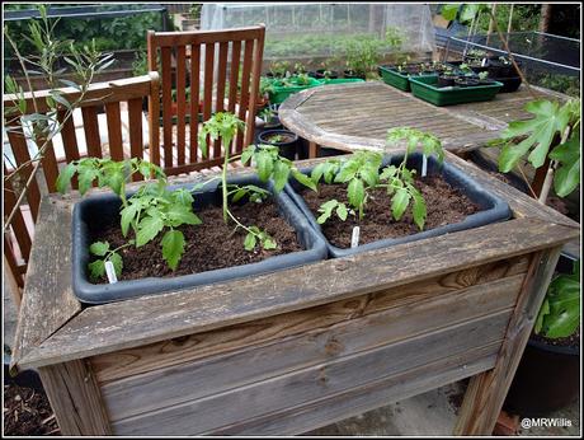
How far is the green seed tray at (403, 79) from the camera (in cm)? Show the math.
Edge pixels: (378, 72), (434, 72)
Real size ≈ 32.5 cm
Size in pixels = 434 − 378 = 56 px
Focal length ≈ 470 px
Distance from the camera = focal length × real size ÷ size in pixels = 470 × 32.5 ÷ 56 = 272.8 cm
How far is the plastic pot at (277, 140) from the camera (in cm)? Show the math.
Edge pixels: (258, 133), (298, 153)
Real size ≈ 26.3 cm
Size in pixels = √((298 − 258)² + (153 − 133)²) = 45 px
Distance from the camera = focal length × real size ÷ size in pixels = 470 × 26.3 ÷ 45 = 274.7 cm
